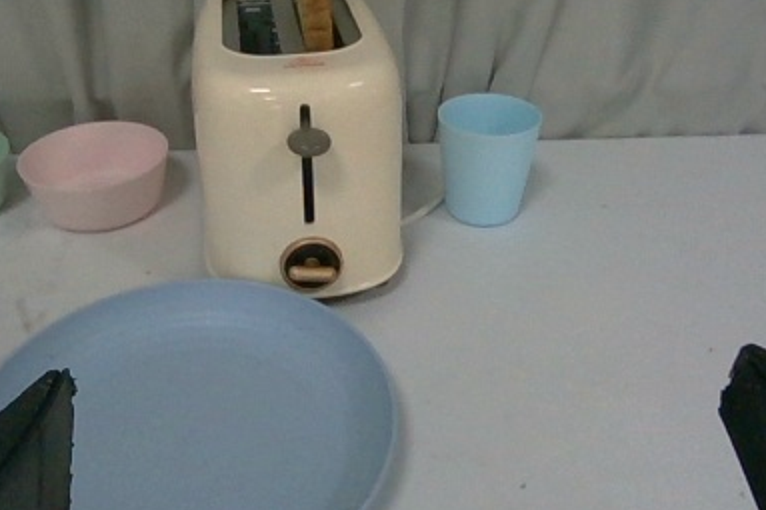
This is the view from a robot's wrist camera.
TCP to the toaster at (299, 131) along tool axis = 34 cm.
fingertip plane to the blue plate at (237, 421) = 24 cm.
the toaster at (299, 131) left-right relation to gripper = Left.
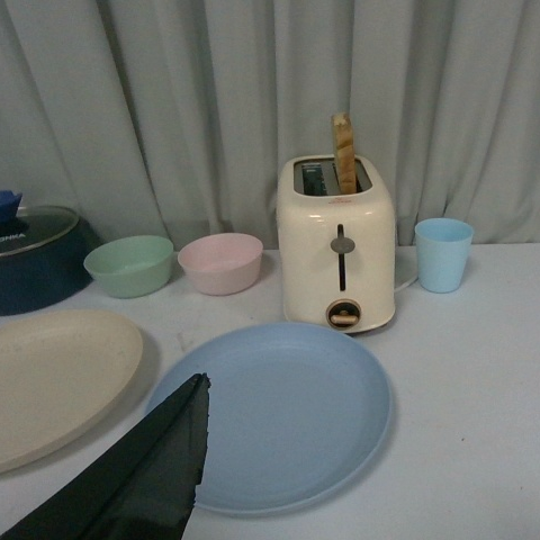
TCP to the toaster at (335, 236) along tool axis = 34 cm.
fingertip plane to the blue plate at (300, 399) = 24 cm.
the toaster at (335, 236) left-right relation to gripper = Left.
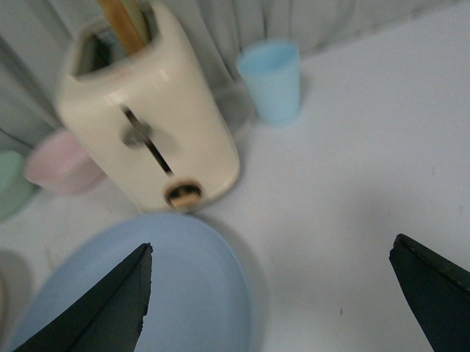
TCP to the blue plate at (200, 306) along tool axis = 11 cm.
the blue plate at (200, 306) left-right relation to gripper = Left.
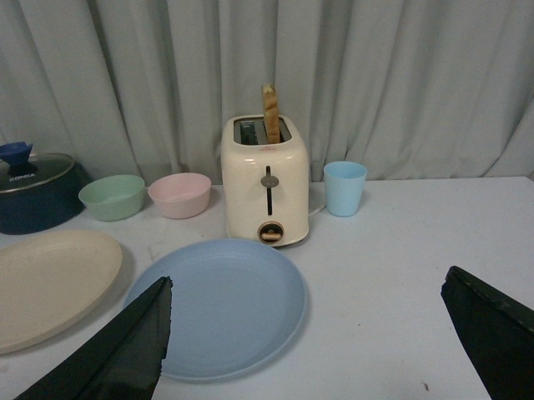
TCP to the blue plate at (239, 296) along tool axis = 25 cm.
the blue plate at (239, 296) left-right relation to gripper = Left.
